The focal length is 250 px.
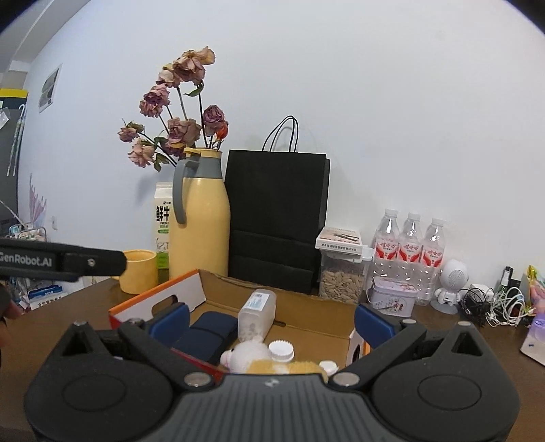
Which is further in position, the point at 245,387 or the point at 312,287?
the point at 312,287

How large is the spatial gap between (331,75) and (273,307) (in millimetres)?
607

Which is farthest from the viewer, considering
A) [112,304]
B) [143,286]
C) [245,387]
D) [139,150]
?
[139,150]

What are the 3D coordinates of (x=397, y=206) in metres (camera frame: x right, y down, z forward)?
(0.318, -0.099, 0.586)

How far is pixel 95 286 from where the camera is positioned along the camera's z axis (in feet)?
1.60

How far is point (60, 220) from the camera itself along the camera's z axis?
1.15 m

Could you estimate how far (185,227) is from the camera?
487 mm

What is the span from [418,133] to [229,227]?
53.2cm

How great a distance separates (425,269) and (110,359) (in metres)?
0.64

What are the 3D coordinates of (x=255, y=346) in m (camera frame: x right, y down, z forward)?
(-0.022, 0.128, 0.303)

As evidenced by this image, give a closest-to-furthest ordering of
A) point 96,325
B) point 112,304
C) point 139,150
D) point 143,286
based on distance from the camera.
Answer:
point 96,325 < point 112,304 < point 143,286 < point 139,150

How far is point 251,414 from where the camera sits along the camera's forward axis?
44mm

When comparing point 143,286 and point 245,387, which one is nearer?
point 245,387

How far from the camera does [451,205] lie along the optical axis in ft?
1.75

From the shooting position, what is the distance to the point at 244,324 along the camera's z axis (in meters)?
0.37

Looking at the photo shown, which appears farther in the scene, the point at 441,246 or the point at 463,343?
the point at 441,246

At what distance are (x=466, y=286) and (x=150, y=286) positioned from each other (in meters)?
0.81

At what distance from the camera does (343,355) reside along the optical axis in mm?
367

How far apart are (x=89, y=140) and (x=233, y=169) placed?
93.4 cm

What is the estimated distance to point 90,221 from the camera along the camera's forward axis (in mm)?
1011

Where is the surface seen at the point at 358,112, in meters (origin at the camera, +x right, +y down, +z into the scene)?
(0.223, -0.346, 0.569)

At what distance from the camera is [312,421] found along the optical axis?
4.2 centimetres

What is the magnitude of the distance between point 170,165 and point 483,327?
1.04 m
